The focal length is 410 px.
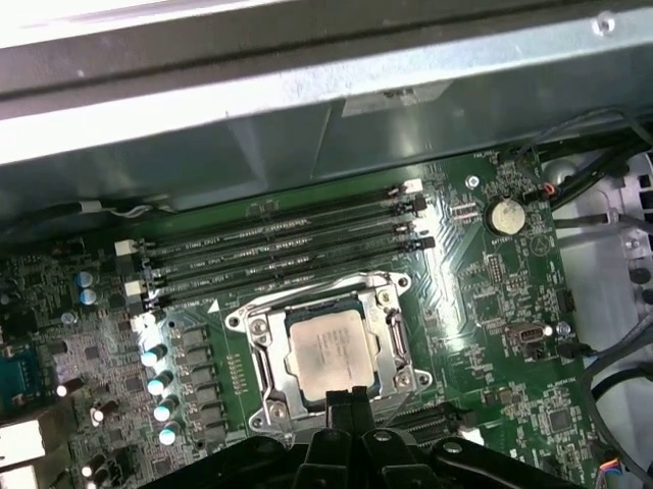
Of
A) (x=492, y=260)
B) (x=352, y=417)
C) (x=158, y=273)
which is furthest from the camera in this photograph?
(x=492, y=260)

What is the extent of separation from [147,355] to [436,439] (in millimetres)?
160

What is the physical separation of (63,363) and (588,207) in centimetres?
31.8

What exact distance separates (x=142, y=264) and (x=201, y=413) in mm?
82

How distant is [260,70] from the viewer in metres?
0.070

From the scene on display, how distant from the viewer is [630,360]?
0.250 m

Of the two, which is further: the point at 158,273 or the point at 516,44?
the point at 158,273

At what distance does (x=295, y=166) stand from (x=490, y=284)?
0.133 m

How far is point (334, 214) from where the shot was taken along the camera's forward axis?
22.0 cm

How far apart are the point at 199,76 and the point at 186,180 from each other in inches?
3.85

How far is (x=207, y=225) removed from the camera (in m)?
0.214

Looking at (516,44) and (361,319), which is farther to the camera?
(361,319)

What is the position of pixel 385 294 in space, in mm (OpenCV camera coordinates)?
(33, 25, 218)

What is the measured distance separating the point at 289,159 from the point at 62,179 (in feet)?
0.254

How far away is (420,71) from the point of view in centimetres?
7.4

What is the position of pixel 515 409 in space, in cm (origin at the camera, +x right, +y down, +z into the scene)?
(11.0, 9.2, 23.0)

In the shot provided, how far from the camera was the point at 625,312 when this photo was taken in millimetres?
253

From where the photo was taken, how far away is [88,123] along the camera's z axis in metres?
0.068

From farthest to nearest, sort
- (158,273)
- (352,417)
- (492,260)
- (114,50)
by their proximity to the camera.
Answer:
(492,260) → (158,273) → (352,417) → (114,50)

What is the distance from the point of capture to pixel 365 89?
0.238ft

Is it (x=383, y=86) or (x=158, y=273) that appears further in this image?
(x=158, y=273)

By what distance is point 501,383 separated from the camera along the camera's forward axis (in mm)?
230

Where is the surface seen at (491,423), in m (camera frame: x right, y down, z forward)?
(0.095, 0.100, 0.229)
